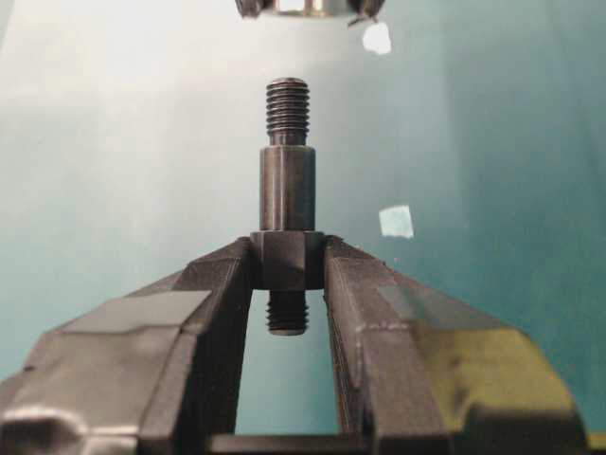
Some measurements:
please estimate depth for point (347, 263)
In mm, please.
The camera is 129 millimetres from point (347, 263).
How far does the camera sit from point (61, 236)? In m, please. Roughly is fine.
Roughly 0.25 metres from the viewpoint.
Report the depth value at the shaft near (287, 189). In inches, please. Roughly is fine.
Roughly 6 inches.
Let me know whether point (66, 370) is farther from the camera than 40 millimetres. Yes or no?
Yes
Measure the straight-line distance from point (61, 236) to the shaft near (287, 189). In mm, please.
Close to 132 millimetres.
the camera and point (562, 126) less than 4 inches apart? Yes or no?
No
